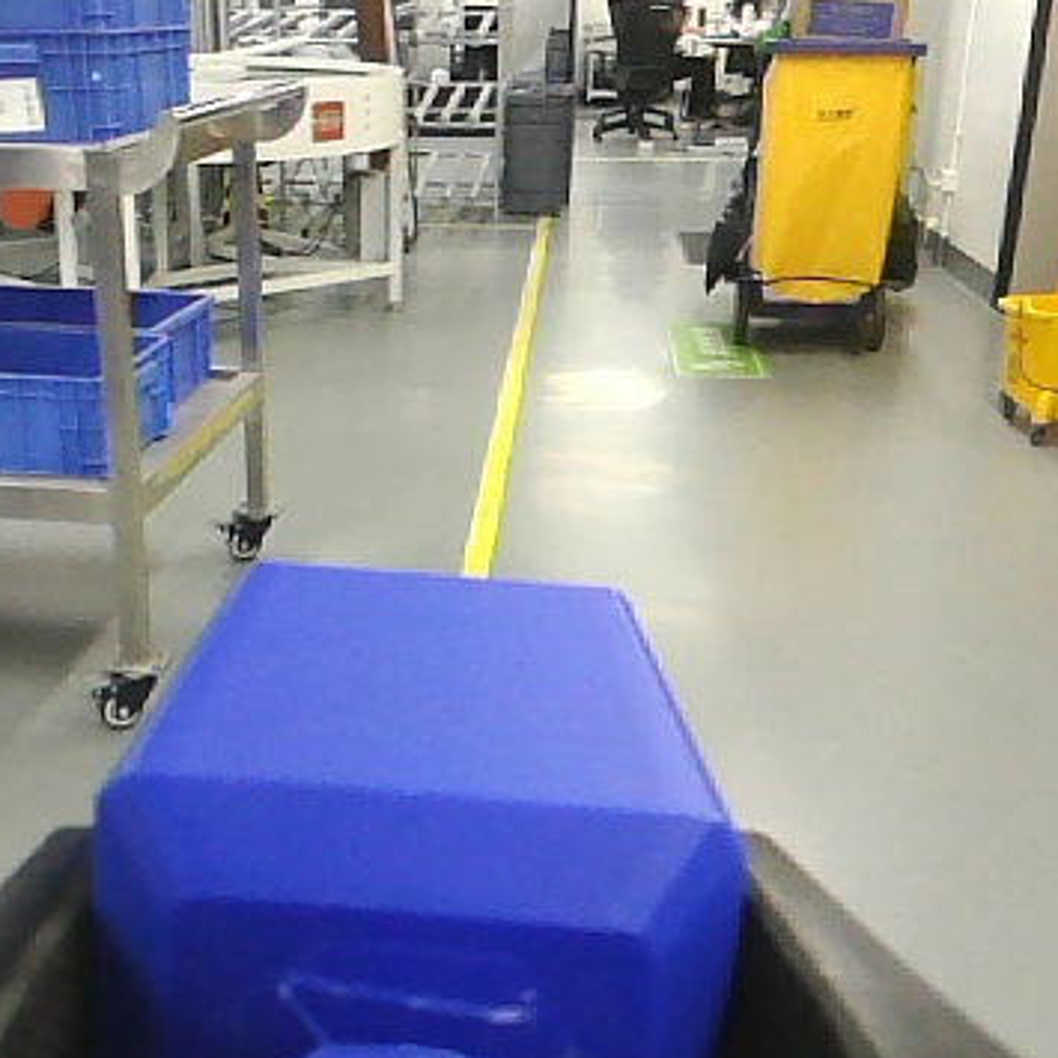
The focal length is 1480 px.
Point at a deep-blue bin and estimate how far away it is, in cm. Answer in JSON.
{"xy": [412, 809], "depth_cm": 11.0}
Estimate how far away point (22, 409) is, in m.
2.233
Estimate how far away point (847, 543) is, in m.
3.113
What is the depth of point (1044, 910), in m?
1.894
